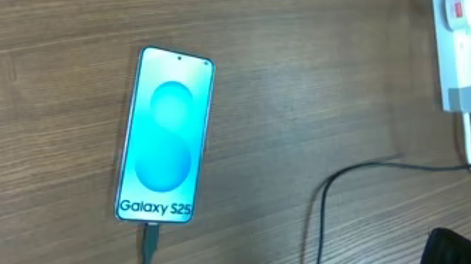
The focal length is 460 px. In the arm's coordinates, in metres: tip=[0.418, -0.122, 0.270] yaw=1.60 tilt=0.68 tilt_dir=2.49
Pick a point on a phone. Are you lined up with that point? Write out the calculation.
Phone: pixel (173, 78)
Spot straight below the gripper: (34, 148)
Offset right in the image ≈ 0.111 m
Offset up in the image ≈ 0.057 m
Image right, in the arm's axes = (cos(yaw), sin(yaw)) = (cos(1.60), sin(1.60)) = (-0.029, 1.000)
Image up, in the arm's axes = (-sin(yaw), cos(yaw)) = (-1.000, -0.029)
Move = offset right · image right + offset up · image up = 0.111 · (-0.029, 1.000) + 0.057 · (-1.000, -0.029) = (-0.060, 0.109) m
New position = tip + move = (0.418, -0.122) + (-0.060, 0.109) = (0.358, -0.013) m
Length of the move = √((-0.060)² + 0.109²) = 0.124 m
Lined up (within 0.02 m)? 0.124 ≥ 0.02, so no
